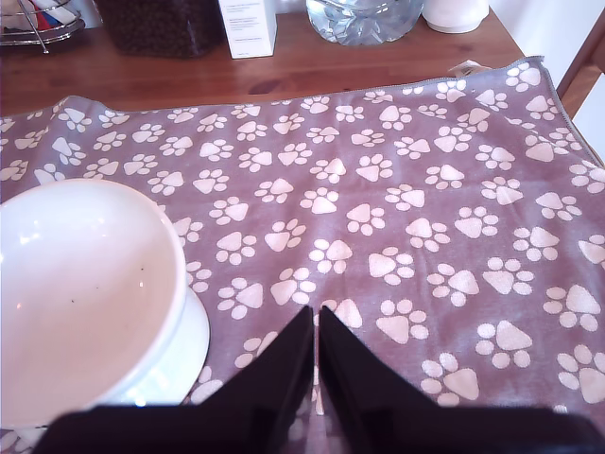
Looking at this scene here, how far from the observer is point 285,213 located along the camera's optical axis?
343 millimetres

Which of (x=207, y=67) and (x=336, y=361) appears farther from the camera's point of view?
(x=207, y=67)

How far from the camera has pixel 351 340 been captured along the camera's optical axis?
105 mm

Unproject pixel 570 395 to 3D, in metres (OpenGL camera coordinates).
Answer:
(0.139, -0.089, -0.229)

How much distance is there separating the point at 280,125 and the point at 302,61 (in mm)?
143

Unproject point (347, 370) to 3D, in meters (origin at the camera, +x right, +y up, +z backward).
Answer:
(0.008, -0.030, -0.091)

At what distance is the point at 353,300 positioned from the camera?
28.1cm

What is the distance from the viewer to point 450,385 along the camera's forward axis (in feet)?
0.781

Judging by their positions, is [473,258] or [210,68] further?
[210,68]

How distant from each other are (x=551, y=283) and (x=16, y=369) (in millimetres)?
316

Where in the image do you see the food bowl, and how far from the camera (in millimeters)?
[77,285], 254 millimeters

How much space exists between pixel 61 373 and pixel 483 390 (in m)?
0.223

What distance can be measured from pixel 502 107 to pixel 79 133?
42.1 centimetres

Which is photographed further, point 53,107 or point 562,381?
point 53,107

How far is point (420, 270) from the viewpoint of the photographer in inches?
11.56

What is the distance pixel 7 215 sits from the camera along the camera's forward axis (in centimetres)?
24.0

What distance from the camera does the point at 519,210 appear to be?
0.324m

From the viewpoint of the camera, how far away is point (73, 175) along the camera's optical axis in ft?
1.317
